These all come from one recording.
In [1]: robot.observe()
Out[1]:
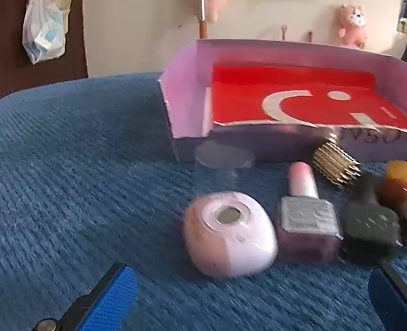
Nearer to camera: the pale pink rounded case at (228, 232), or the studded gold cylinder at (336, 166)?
the pale pink rounded case

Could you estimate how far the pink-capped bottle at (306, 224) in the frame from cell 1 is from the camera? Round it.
5 inches

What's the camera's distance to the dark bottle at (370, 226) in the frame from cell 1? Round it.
5 inches

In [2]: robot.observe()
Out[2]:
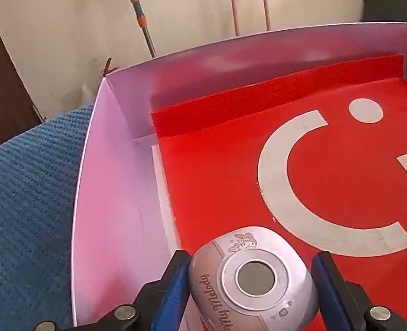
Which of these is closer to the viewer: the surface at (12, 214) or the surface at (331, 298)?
the surface at (331, 298)

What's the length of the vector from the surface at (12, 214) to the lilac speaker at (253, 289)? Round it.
9 inches

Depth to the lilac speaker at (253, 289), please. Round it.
4 inches

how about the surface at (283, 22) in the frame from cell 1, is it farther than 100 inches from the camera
no

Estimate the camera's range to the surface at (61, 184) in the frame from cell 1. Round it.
8 inches

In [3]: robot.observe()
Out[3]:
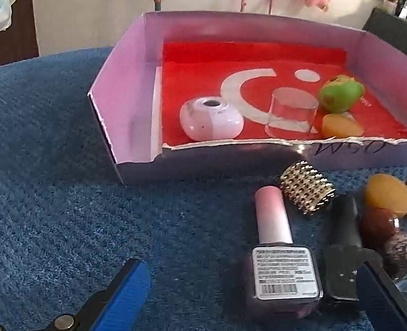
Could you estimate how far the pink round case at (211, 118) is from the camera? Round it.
8 inches

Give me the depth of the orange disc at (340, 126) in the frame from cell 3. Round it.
8 inches

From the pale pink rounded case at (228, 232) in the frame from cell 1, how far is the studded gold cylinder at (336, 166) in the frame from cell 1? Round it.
4 inches

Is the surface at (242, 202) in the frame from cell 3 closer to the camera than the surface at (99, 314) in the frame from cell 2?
no

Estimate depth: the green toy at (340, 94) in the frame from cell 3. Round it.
10 inches

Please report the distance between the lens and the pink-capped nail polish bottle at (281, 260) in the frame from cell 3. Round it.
5 inches

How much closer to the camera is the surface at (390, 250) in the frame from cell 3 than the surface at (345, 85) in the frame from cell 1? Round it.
10 inches

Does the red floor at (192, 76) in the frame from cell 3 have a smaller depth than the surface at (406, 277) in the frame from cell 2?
no

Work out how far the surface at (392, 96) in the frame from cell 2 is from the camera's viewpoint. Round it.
9 inches

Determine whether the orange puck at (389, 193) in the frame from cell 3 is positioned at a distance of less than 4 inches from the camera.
no

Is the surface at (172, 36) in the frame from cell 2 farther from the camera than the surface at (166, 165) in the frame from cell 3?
yes

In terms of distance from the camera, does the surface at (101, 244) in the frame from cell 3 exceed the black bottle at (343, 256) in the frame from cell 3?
yes

